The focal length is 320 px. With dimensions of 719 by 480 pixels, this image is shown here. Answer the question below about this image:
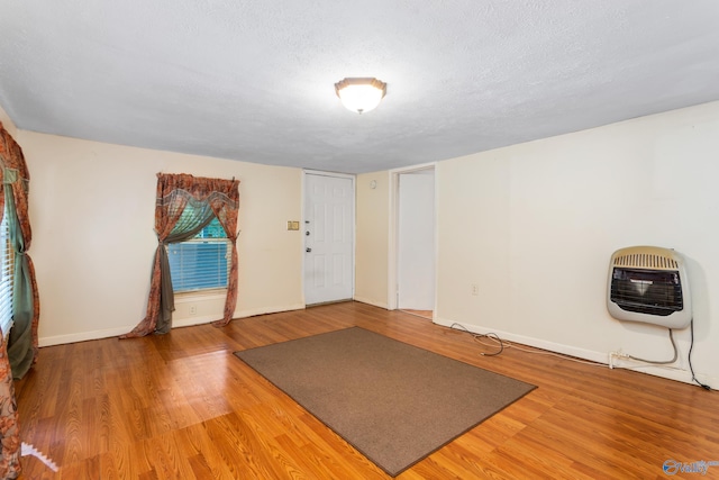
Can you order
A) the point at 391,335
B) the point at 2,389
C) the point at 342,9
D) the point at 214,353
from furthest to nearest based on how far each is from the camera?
the point at 391,335
the point at 214,353
the point at 2,389
the point at 342,9

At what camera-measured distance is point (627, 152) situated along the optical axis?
286cm

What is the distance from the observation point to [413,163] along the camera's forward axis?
463 cm

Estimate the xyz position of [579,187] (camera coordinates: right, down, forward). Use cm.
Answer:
(214, -51, 315)

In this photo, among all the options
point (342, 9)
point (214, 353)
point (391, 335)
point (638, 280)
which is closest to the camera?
point (342, 9)

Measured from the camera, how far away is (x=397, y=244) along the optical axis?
16.9ft

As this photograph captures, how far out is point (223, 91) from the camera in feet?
7.38

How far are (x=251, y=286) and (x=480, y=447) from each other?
3635 mm

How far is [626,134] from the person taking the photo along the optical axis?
2.86 m

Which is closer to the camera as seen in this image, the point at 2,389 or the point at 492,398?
the point at 2,389

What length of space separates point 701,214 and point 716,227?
133 mm

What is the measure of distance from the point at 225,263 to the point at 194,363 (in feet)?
5.68

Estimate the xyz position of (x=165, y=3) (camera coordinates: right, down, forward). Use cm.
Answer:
(-83, -101, 138)

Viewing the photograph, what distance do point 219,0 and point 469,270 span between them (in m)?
3.63

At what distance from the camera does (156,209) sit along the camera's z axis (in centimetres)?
390

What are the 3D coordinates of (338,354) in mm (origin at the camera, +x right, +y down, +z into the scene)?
(-212, 1168, 3291)

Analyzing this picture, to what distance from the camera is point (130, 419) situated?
2121 mm

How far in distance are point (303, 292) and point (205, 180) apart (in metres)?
2.21

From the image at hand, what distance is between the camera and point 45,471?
5.43ft

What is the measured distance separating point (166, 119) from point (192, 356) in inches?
88.2

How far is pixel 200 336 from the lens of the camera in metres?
3.81

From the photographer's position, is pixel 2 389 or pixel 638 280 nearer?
pixel 2 389

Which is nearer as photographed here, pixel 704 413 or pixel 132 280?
pixel 704 413
